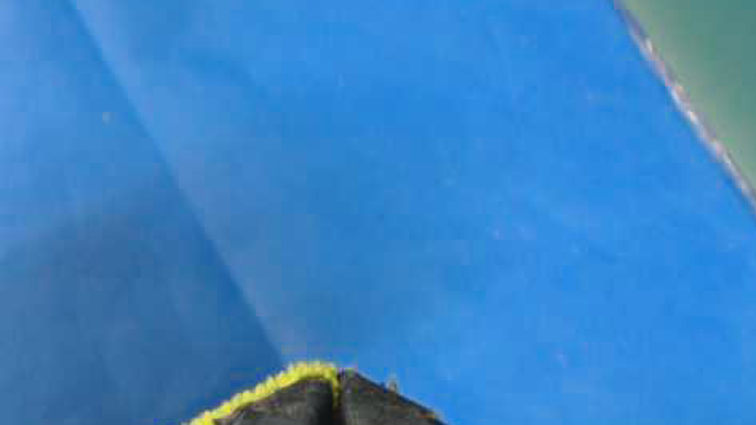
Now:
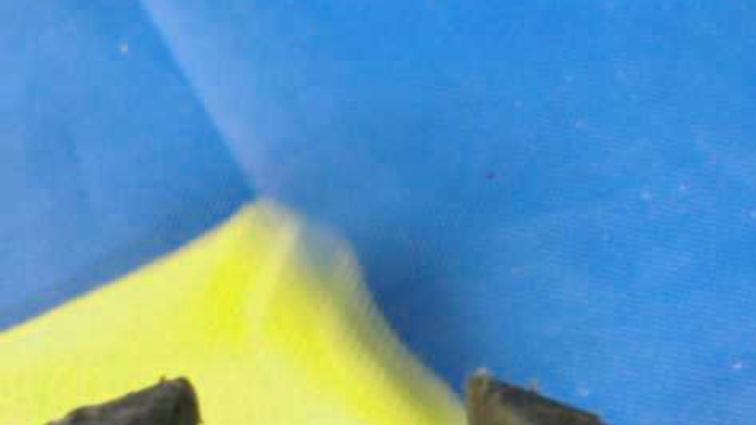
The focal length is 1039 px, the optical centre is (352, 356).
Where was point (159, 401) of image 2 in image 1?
on the gripper
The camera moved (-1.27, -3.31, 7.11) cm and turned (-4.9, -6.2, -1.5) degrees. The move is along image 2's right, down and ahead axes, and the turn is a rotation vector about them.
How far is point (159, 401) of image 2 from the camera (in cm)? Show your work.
Same point in image 1: it moves with the camera, so can't triangulate
Depth ≈ 13.4 cm
